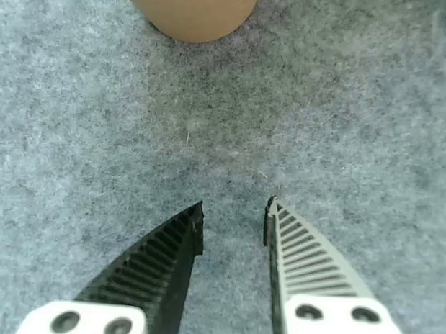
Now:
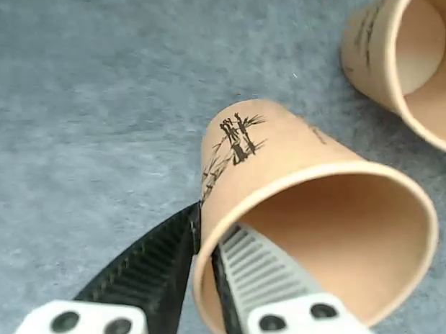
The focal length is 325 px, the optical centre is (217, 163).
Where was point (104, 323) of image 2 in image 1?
on the gripper
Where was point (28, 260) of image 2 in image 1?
out of view
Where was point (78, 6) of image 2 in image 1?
out of view
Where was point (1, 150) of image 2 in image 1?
out of view
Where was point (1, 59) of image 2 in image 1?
out of view
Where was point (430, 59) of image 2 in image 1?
out of view
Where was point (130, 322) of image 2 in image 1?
on the gripper
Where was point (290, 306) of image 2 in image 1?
on the gripper
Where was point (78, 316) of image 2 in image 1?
on the gripper
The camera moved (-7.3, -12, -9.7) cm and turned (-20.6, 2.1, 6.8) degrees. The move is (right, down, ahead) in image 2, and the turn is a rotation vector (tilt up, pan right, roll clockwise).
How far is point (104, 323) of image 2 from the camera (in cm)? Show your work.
In image 1: it moves with the camera, so can't triangulate
Depth ≈ 7.1 cm
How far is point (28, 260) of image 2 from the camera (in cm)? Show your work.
In image 1: out of view, so can't triangulate
Depth ≈ 24.1 cm
